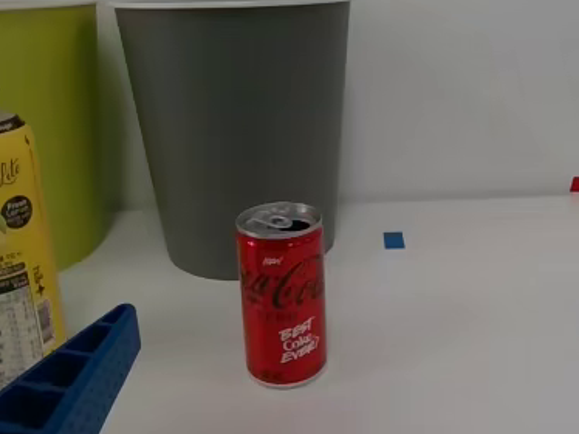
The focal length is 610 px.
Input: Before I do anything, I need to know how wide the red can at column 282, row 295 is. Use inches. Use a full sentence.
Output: Edge to edge, the red can at column 282, row 295 spans 2.0 in.
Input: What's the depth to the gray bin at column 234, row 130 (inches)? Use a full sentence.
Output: From the viewpoint of this photo, the gray bin at column 234, row 130 is 18.6 in away.
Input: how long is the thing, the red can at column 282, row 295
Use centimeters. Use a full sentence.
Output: The maximum extent of the red can at column 282, row 295 is roughly 11.4 cm.
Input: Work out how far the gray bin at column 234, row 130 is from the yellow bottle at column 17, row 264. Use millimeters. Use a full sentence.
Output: As the crow flies, the gray bin at column 234, row 130 to the yellow bottle at column 17, row 264 is 176 mm.
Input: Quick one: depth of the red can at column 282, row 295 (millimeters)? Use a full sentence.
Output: Relative to the camera, the red can at column 282, row 295 sits at a depth of 359 mm.
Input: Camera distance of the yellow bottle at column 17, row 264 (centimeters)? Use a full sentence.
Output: The estimated depth of the yellow bottle at column 17, row 264 from the camera is 35.8 cm.
